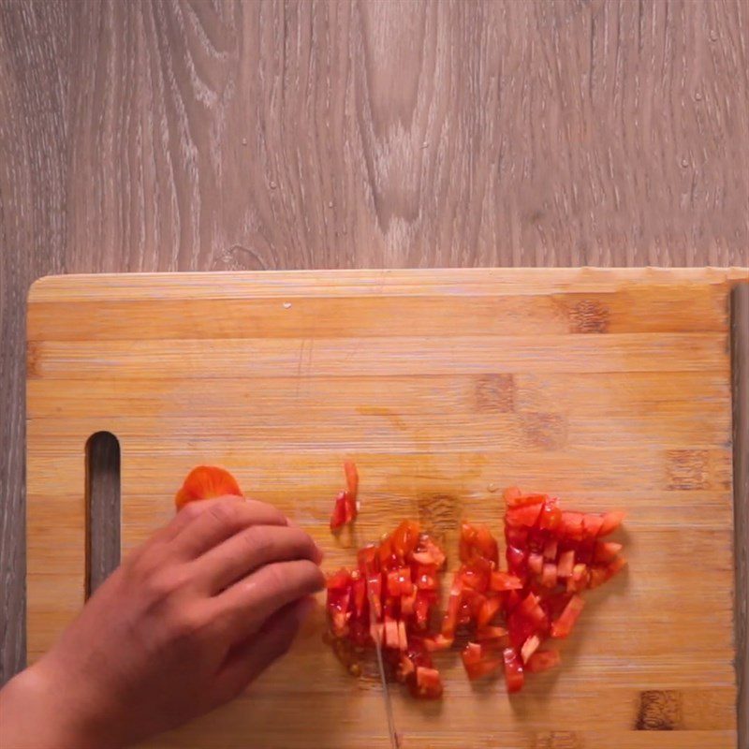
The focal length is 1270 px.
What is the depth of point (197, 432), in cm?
59.6
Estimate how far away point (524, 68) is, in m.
0.618
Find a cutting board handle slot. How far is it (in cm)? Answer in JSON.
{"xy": [102, 508], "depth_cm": 60.6}
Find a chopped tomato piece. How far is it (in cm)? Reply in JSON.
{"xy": [346, 499], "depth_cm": 59.1}
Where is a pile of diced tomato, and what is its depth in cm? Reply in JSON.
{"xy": [477, 593], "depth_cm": 58.6}
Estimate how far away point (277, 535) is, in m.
0.563
